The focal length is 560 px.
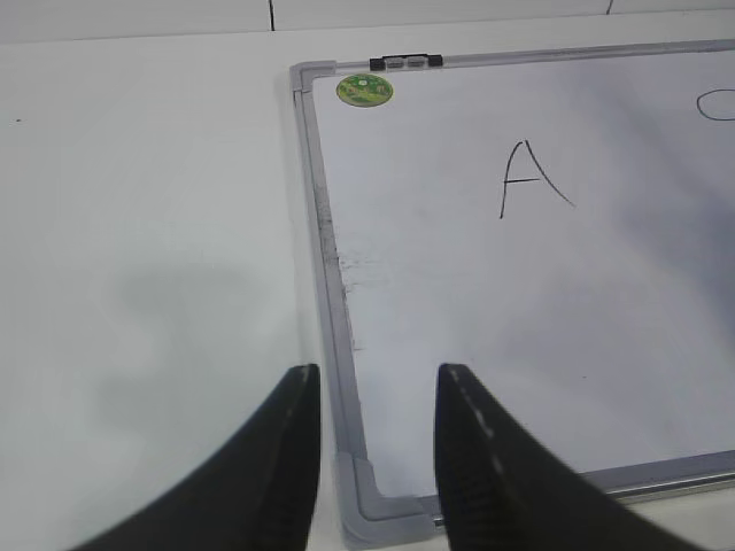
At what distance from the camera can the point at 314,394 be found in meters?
0.105

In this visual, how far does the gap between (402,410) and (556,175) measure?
0.256 meters

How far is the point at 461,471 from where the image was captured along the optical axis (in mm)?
95

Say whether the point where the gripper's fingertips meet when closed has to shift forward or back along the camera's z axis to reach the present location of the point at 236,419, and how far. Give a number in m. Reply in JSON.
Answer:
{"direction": "forward", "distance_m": 0.218}

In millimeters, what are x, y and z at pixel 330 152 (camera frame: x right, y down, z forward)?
(-33, -92, 494)

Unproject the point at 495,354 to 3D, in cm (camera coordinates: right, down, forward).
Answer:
(8.3, 6.3, 36.8)

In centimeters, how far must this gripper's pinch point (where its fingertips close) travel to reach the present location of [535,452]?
4.3

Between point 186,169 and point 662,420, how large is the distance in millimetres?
396

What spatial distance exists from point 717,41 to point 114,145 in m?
0.640

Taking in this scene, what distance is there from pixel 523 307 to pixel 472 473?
31.9cm

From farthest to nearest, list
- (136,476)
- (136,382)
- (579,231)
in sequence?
(579,231) → (136,382) → (136,476)

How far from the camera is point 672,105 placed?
0.553 metres

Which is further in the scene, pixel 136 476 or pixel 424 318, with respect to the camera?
pixel 424 318

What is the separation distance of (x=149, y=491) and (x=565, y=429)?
0.238m

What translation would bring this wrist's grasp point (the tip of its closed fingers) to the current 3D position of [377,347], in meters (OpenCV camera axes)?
(0.004, 0.027, 0.249)

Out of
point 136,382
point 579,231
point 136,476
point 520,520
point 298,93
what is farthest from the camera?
point 298,93

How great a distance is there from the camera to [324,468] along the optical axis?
321 mm

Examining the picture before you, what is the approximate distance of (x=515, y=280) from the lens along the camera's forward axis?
0.407m

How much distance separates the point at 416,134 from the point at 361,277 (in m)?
0.172

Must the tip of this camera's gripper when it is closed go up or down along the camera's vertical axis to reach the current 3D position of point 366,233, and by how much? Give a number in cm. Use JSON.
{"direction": "up", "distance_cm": 5.0}

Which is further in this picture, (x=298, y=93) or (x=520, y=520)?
(x=298, y=93)

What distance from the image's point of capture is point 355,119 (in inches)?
20.65

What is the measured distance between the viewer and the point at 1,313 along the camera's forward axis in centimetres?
38.0

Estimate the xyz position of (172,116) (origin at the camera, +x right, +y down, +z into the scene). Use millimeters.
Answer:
(-179, -129, 523)

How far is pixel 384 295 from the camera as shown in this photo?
0.396m

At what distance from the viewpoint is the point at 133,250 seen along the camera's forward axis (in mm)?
419

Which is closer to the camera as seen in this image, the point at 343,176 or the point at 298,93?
the point at 343,176
